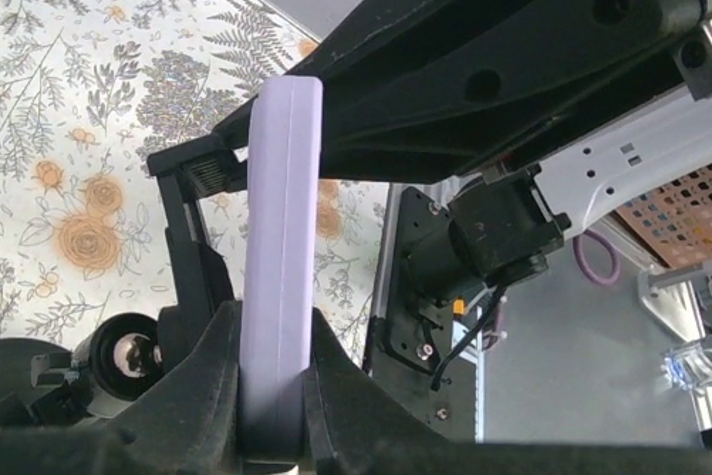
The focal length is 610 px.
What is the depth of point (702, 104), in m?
0.426
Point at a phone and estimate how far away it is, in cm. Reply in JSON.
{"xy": [280, 221], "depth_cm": 10.6}
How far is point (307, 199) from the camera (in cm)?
10.7
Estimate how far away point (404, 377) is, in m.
0.513
